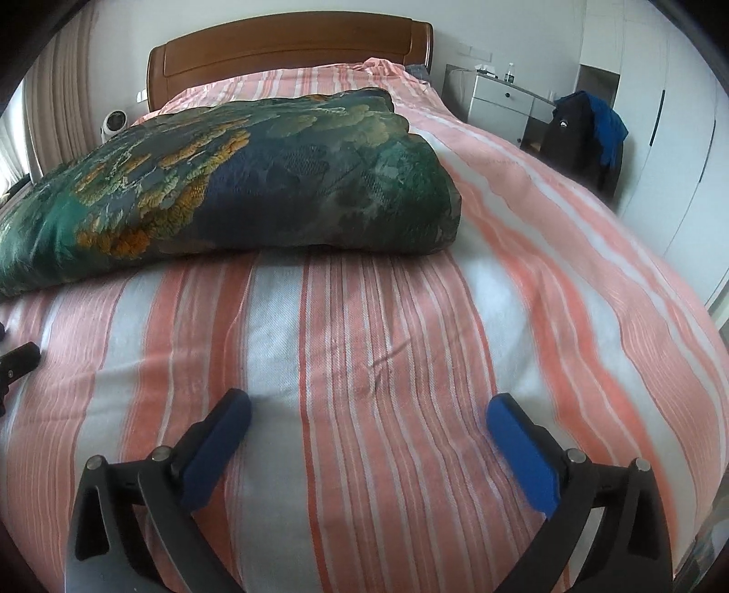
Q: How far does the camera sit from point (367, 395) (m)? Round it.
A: 0.09 m
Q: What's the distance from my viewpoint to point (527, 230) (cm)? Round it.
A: 19 cm
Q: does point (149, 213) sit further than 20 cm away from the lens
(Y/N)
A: N
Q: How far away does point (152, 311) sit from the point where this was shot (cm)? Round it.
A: 10 cm
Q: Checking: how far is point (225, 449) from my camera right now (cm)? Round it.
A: 7 cm
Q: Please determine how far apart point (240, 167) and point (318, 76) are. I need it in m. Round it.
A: 1.46 m
